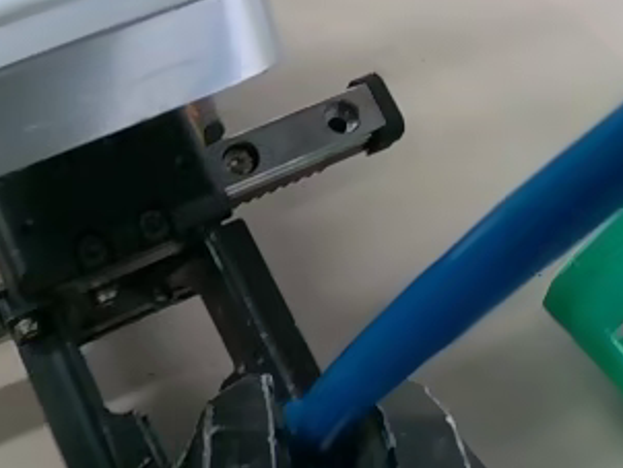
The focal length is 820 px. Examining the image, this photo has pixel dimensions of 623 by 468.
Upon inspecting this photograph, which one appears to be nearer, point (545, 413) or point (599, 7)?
point (545, 413)

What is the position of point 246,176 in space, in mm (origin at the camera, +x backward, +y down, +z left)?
(-140, -10, 11)

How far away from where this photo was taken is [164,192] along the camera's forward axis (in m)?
0.128

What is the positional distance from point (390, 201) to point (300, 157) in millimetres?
53

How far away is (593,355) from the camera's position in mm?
153

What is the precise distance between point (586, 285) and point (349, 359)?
8.3 centimetres

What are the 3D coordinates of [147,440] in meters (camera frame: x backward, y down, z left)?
(-0.131, 0.034, 0.027)

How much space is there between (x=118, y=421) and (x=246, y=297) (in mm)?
30

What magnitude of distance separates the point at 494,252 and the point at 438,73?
0.175 metres

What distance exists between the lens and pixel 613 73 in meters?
0.235

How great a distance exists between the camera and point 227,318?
0.143 m

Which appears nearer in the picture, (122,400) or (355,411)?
(355,411)

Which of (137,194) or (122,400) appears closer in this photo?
(137,194)

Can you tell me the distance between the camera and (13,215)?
11.6 centimetres

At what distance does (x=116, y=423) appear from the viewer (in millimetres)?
129

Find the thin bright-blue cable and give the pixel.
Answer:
(572,194)

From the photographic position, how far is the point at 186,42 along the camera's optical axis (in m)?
0.086

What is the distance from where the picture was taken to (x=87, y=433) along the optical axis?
0.126 metres
